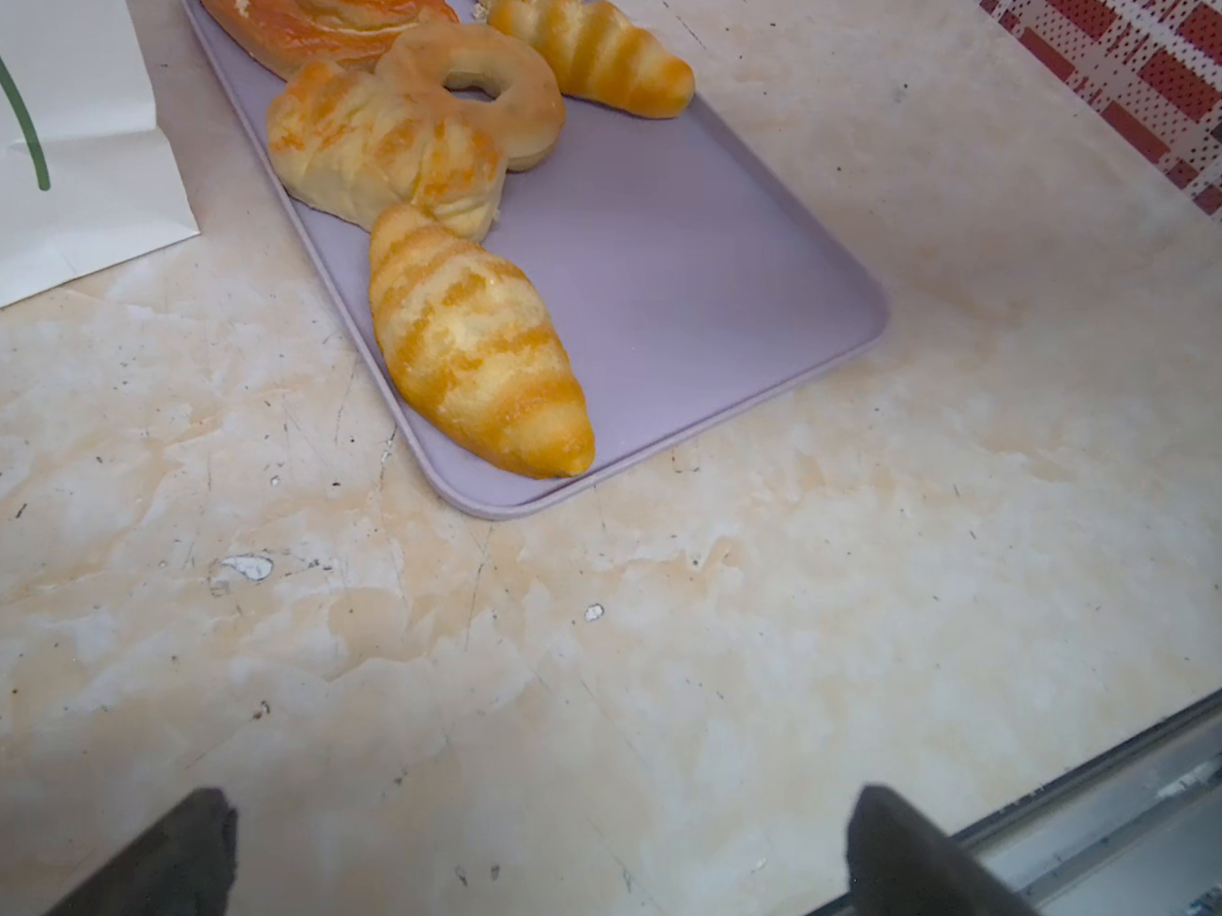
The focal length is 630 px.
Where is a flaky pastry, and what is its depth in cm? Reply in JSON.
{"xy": [373, 154], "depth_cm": 27.9}
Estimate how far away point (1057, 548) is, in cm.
29.3
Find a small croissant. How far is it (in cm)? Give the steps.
Location: (598, 56)
Edges: (521, 0), (677, 114)
Size in pixels = sqrt((677 - 521)^2 + (114 - 0)^2) = 193 px
True size ≈ 11.3 cm
Depth = focal length * true size / size in pixels = 630 * 11.3 / 193 = 36.9 cm
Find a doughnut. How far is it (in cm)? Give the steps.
Location: (525, 129)
Edges: (396, 39), (560, 133)
Size in pixels = sqrt((560 - 396)^2 + (133 - 39)^2) = 189 px
True size ≈ 10.2 cm
Depth = focal length * true size / size in pixels = 630 * 10.2 / 189 = 34.0 cm
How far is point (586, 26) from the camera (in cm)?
37.5
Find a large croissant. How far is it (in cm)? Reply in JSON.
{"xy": [470, 348], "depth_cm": 23.7}
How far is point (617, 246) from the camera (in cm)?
33.6
